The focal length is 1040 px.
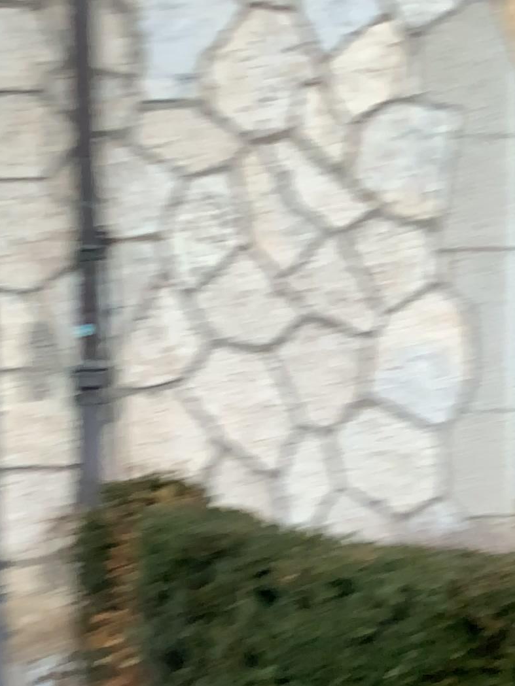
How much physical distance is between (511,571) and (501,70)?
10.1 feet

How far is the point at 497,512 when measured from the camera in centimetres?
444

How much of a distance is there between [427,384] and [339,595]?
231 cm

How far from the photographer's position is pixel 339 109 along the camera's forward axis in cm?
424

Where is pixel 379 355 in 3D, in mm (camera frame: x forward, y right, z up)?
(4269, 495, -51)

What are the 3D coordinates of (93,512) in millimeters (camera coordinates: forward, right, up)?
(3227, -515, -533)

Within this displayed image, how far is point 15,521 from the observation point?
3.92 meters

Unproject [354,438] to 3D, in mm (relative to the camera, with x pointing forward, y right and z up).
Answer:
(4253, 397, -393)

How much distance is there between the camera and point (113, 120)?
13.3ft

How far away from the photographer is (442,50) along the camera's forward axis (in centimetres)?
435

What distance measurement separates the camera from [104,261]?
160 inches

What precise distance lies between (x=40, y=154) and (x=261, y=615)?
2359 millimetres

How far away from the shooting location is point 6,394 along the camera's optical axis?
3941 millimetres

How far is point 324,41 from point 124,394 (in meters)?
1.62

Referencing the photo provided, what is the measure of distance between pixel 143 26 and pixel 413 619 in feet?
9.37

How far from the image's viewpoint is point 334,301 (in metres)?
4.24

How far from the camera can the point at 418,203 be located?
428cm
